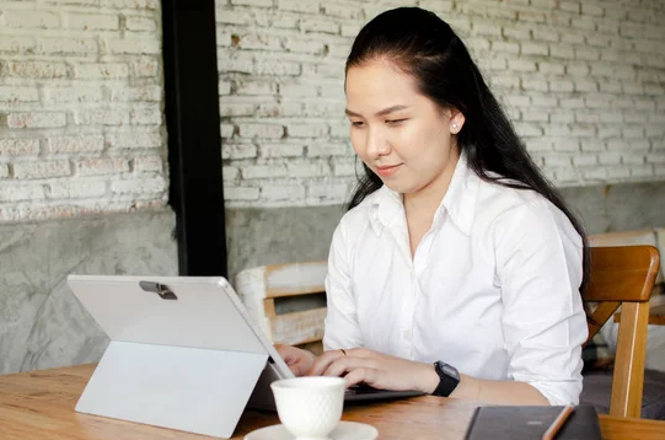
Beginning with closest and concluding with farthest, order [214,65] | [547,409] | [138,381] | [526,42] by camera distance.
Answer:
[547,409] < [138,381] < [214,65] < [526,42]

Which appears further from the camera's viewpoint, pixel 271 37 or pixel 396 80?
pixel 271 37

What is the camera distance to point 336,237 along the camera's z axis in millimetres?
2272

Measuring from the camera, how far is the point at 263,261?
417 centimetres

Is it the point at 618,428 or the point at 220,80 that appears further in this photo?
the point at 220,80

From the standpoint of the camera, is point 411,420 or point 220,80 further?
point 220,80

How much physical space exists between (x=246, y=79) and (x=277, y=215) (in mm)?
578

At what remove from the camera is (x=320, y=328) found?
420 centimetres

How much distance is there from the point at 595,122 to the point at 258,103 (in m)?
2.41

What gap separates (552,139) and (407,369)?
13.4 feet

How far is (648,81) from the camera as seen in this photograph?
607cm

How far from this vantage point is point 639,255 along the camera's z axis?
73.8 inches

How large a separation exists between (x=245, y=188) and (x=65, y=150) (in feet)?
2.72

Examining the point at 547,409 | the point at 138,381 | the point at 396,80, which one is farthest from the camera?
the point at 396,80

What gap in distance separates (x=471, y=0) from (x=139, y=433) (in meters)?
3.96

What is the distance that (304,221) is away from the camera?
4319 mm

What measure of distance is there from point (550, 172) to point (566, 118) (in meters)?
0.33

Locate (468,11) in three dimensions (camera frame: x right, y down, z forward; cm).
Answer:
(68, -103, 502)

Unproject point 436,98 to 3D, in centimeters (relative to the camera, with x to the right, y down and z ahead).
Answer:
(21, -24, 199)

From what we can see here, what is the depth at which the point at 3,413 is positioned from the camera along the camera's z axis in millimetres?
1671

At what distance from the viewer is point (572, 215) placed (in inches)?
80.4

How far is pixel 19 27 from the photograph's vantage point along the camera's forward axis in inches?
133

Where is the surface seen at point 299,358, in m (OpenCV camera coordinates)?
(-0.06, 0.24, 1.77)
